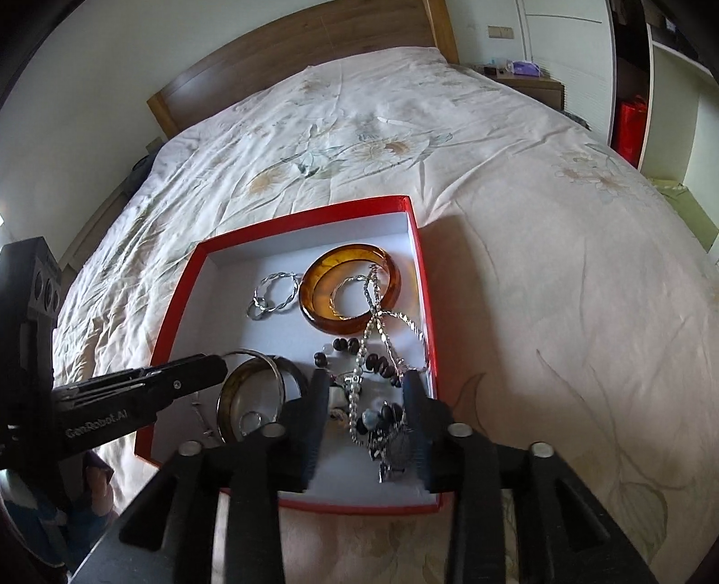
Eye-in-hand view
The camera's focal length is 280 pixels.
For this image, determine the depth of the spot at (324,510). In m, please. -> about 0.097m
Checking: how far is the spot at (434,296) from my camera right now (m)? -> about 0.175m
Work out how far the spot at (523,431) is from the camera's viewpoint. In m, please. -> about 0.112m
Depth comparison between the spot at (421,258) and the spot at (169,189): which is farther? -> the spot at (169,189)
